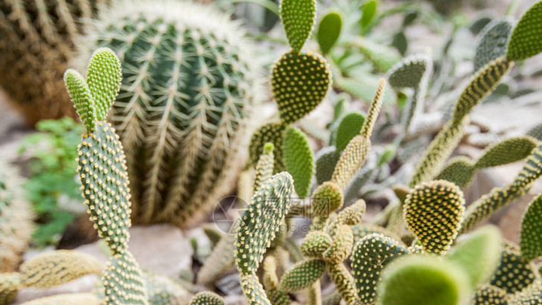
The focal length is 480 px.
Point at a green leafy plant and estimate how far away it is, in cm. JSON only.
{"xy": [53, 178], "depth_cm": 75.5}
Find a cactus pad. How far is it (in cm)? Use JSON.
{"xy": [105, 184], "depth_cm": 40.0}
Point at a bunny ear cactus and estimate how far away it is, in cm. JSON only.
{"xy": [110, 195], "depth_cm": 40.7}
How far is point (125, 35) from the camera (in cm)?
60.4
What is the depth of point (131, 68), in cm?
59.3
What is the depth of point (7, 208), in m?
0.635
